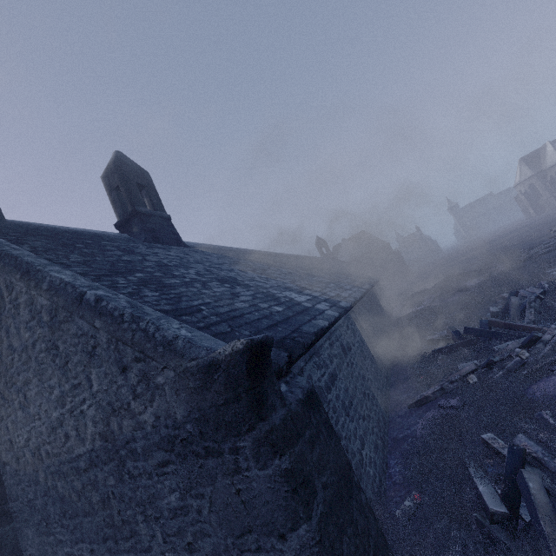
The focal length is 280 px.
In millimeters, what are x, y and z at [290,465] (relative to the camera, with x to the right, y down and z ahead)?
(106, 1581, 2348)

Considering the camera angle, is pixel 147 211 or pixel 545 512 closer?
pixel 545 512

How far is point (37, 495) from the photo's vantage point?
4.12m

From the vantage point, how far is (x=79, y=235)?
26.5ft

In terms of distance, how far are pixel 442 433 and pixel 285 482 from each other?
3.90 m

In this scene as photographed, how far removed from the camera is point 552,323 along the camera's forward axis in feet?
22.7

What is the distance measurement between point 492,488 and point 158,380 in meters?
4.20

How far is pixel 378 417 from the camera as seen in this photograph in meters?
6.23

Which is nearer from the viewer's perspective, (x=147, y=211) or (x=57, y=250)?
(x=57, y=250)

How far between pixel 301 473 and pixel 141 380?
1816mm

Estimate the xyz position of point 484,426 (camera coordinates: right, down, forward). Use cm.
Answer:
(340, 245, 458)

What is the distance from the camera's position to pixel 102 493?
3.38 m

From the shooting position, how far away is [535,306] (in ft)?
26.8

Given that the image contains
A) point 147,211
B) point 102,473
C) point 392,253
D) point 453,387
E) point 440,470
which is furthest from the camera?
point 392,253

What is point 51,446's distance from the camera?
383 cm

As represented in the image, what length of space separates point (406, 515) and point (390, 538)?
0.52 metres

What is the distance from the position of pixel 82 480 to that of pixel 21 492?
1.86m

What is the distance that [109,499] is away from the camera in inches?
131

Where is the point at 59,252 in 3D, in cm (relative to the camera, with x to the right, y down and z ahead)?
(-449, -53, 572)

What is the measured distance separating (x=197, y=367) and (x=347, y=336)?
5422mm

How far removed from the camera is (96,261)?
229 inches

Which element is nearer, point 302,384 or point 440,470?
point 302,384

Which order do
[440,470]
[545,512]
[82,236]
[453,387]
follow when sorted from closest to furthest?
[545,512], [440,470], [453,387], [82,236]
